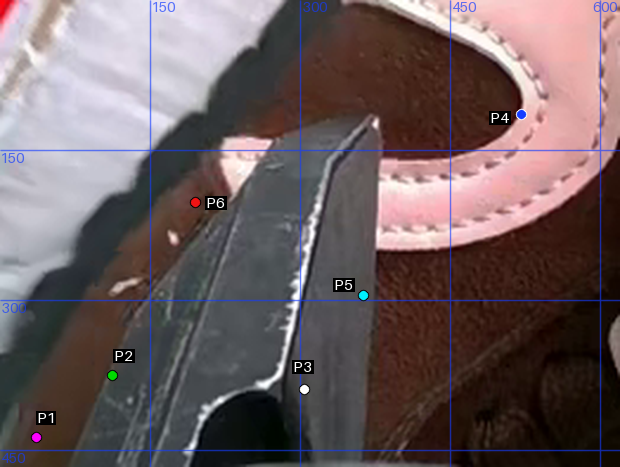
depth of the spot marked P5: 9.1 cm
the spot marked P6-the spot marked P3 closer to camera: the spot marked P3
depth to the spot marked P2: 6.9 cm
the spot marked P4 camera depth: 10.2 cm
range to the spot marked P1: 12.0 cm
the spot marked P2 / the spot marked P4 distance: 5.5 cm
